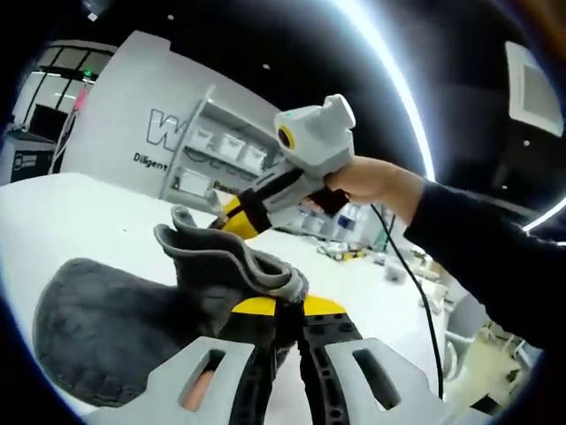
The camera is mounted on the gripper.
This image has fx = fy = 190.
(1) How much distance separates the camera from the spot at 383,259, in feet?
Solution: 4.6 feet
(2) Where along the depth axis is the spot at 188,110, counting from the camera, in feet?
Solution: 7.1 feet
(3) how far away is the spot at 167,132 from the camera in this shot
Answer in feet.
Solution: 6.8 feet
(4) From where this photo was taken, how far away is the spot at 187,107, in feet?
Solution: 7.1 feet
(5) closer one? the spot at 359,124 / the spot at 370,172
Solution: the spot at 370,172
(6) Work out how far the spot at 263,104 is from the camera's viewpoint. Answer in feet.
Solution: 9.6 feet
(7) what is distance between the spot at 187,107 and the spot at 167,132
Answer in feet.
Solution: 1.5 feet
